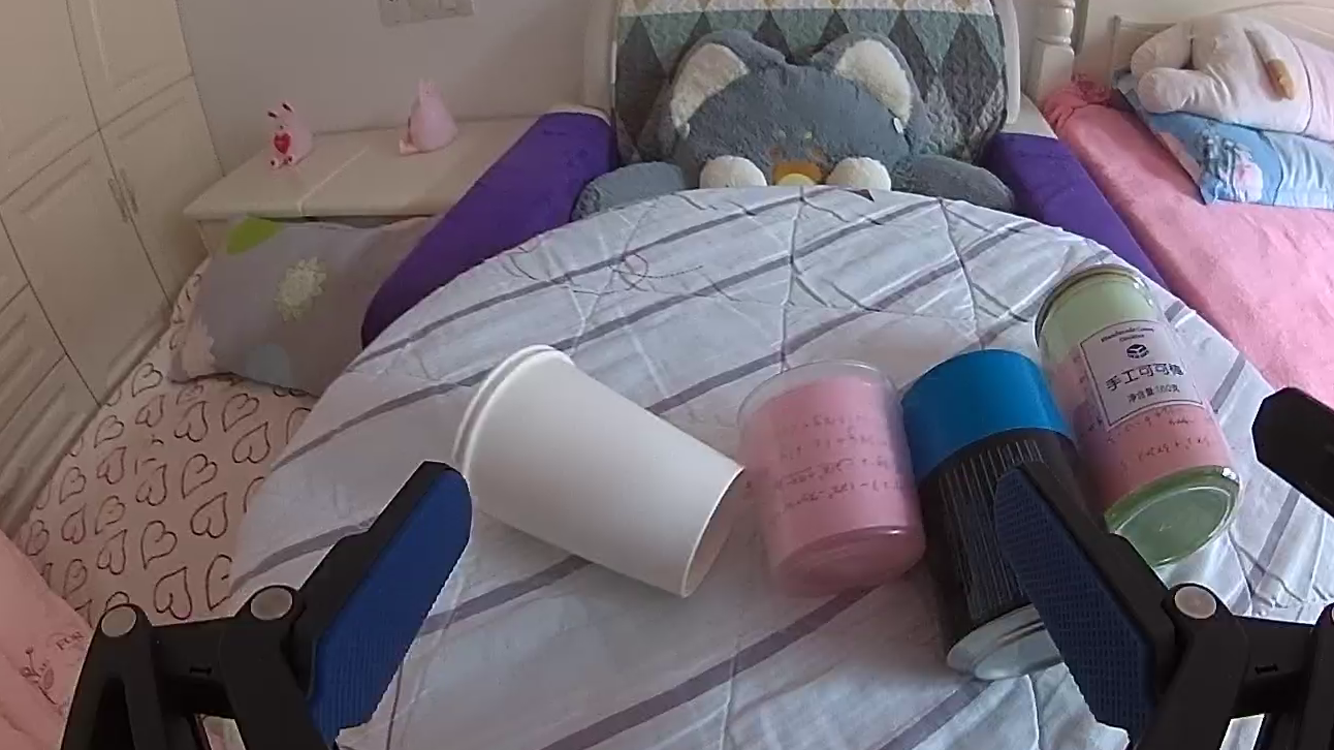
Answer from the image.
Q1. will need to grip the pink cup at column 825, row 454, how wide is it
(Unit: inches)
A1. 2.2 in.

Q2. Find the distance between the grey plush pillow and the camera. (Unit: inches)
A2. 35.2 in.

Q3. i need the depth for the white paper cup at column 556, row 454
(Unit: inches)
A3. 8.2 in.

Q4. Guess how far the pink cup at column 825, row 454 is from the lens. (Unit: inches)
A4. 8.3 in.

